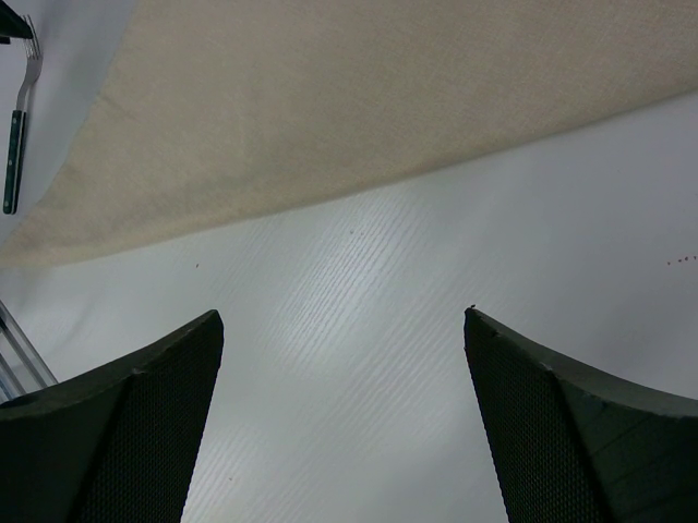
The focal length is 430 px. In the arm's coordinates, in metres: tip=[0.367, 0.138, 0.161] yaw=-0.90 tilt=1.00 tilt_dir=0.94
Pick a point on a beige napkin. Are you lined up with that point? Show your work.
Beige napkin: at (238, 109)
Where the gripper would land, going straight down: (427, 309)
Error right in the picture ≈ -0.156 m
Error up in the picture ≈ 0.167 m
Picture right, in the arm's axes = (cos(yaw), sin(yaw)) = (cos(-0.90), sin(-0.90)) = (0.622, -0.783)
Picture up, in the arm's axes = (-sin(yaw), cos(yaw)) = (0.783, 0.622)
Move = error right · picture right + error up · picture up = -0.156 · (0.622, -0.783) + 0.167 · (0.783, 0.622) = (0.034, 0.226) m
Goal = tip + move = (0.367, 0.138) + (0.034, 0.226) = (0.401, 0.364) m
Length of the move = √(0.034² + 0.226²) = 0.229 m
Lined up (within 0.02 m)? 0.229 ≥ 0.02, so no
